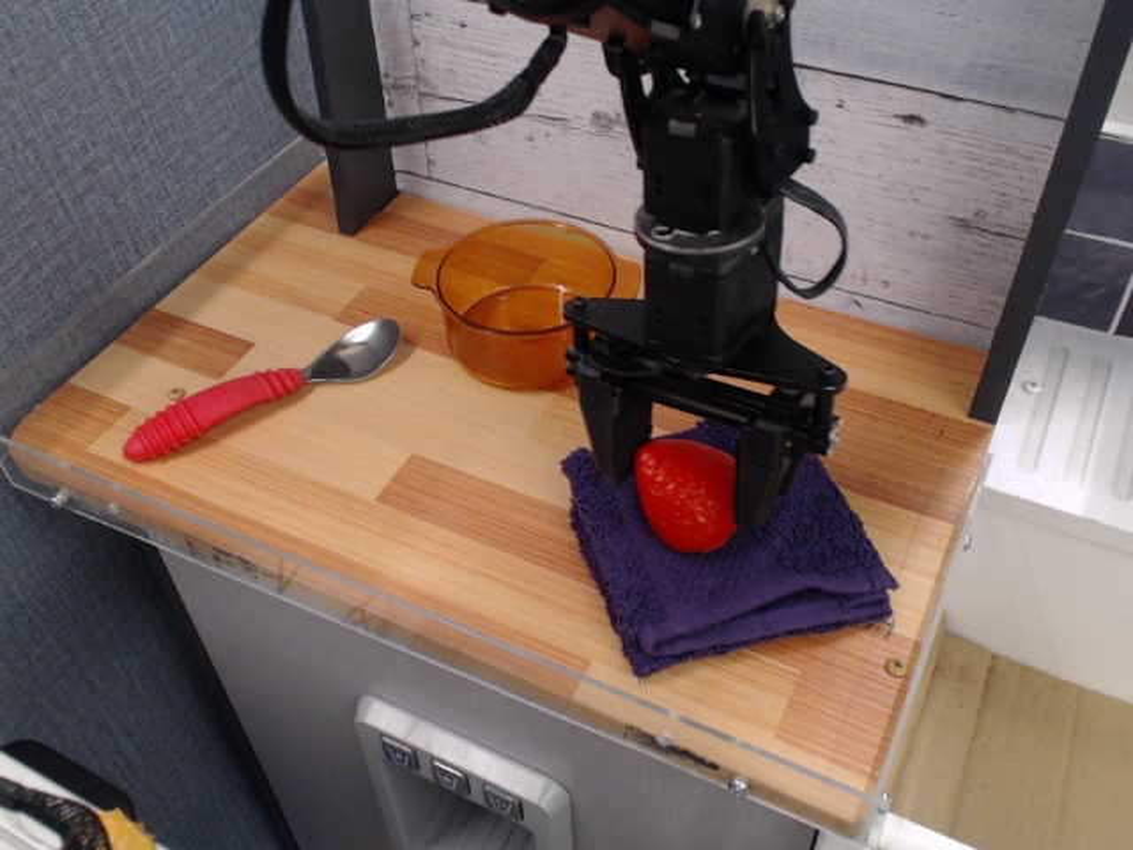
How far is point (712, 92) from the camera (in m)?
0.322
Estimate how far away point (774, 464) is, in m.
0.352
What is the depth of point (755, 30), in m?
0.277
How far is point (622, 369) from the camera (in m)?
0.380
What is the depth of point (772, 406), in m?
0.351
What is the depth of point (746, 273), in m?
0.341
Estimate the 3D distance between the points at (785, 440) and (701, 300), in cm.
5.3
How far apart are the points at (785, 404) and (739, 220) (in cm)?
6.3
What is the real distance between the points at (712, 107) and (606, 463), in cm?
13.9
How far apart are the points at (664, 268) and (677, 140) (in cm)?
4.3
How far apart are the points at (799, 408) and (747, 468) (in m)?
0.028
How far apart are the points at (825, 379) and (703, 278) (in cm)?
5.0
